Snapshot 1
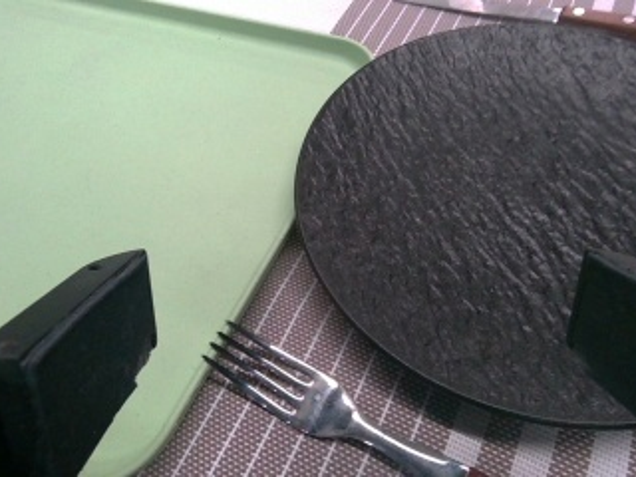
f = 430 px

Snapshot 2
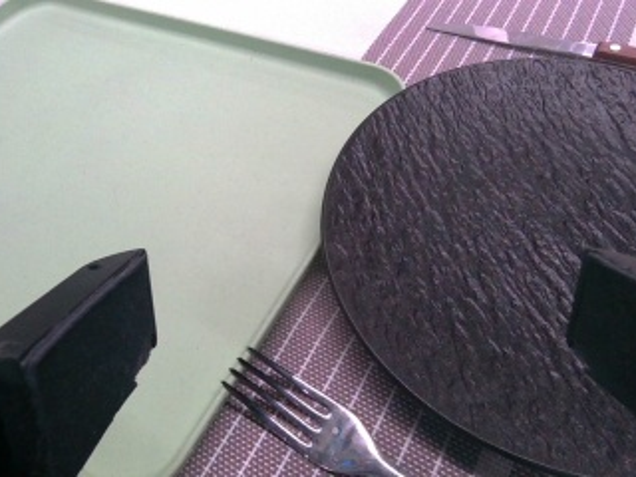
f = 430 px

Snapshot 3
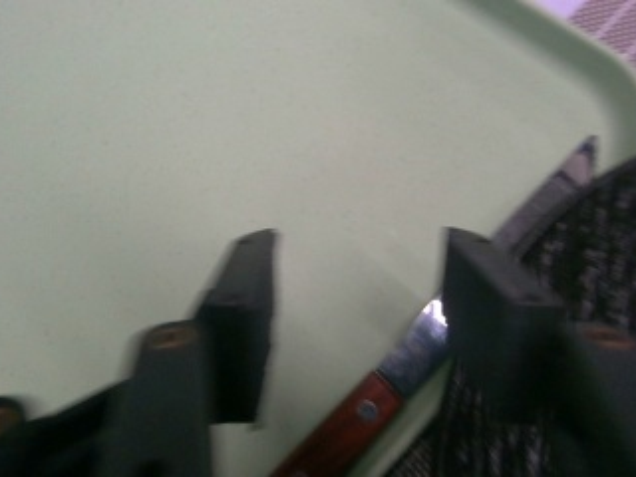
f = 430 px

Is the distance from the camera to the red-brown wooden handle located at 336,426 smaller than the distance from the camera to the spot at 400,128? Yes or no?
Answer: Yes
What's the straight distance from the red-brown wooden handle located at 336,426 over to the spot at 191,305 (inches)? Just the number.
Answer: 2.4
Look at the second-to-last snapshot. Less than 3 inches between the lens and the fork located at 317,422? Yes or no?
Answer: No
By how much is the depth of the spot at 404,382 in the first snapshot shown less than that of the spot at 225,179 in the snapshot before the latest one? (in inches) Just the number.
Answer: 2.9
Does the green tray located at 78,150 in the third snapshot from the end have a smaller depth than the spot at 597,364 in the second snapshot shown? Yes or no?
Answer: No
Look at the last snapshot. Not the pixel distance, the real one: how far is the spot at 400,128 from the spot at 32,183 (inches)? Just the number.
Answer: 5.6
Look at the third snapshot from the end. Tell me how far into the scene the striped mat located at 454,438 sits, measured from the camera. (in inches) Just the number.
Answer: 6.4
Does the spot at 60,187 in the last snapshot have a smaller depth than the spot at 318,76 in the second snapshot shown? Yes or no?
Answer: Yes
